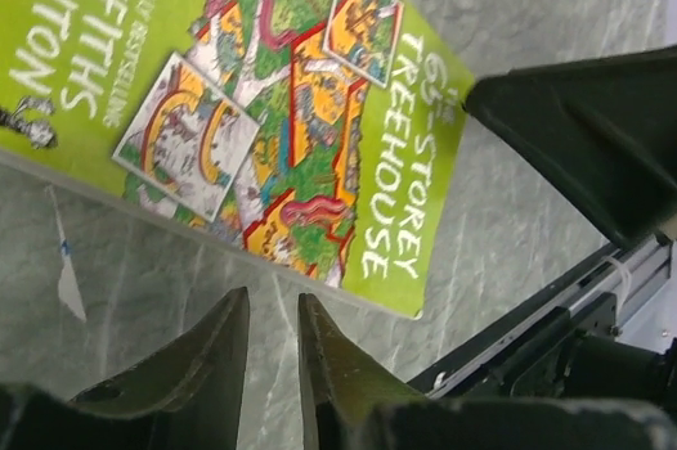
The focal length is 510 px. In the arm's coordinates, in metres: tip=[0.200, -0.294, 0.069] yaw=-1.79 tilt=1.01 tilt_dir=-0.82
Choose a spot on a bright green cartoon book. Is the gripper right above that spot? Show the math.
Bright green cartoon book: pixel (240, 88)
Spot straight below the gripper: (177, 275)
Gap right in the picture ≈ 0.009 m
Gap up in the picture ≈ 0.066 m
Picture right, in the arm's axes = (cos(yaw), sin(yaw)) = (cos(-1.79), sin(-1.79)) = (-0.217, -0.976)
Picture up, in the arm's axes = (-sin(yaw), cos(yaw)) = (0.976, -0.217)
Move = gap right × picture right + gap up × picture up = 0.009 × (-0.217, -0.976) + 0.066 × (0.976, -0.217) = (0.062, -0.023) m
Target = tip + move = (0.200, -0.294) + (0.062, -0.023) = (0.262, -0.317) m
Distance to move = √(0.062² + (-0.023)²) = 0.066 m
Lined up (within 0.02 m)? 0.066 ≥ 0.02, so no
